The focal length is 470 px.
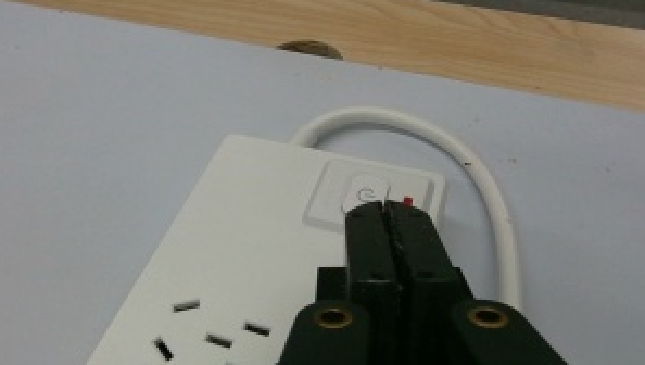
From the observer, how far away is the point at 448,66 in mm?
272

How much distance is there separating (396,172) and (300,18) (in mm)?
186

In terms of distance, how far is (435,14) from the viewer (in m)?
0.31

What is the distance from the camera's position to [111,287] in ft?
0.57

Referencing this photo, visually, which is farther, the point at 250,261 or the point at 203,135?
the point at 203,135

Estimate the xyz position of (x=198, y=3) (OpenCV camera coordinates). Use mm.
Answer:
(-84, -122, 334)

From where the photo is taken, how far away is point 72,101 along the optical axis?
245mm

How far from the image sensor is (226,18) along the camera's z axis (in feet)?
1.05

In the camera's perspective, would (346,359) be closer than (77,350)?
Yes

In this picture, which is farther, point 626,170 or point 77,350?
point 626,170

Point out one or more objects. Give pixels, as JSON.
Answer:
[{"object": "rocker switch", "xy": [372, 194]}]

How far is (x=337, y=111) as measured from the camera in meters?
0.21

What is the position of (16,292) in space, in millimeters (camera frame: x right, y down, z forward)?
(-113, 41, 177)

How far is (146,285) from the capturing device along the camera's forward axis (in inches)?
5.78

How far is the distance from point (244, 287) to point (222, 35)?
0.693 ft

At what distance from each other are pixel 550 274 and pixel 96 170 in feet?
0.63

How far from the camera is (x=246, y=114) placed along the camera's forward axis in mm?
228

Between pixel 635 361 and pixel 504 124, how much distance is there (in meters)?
0.11
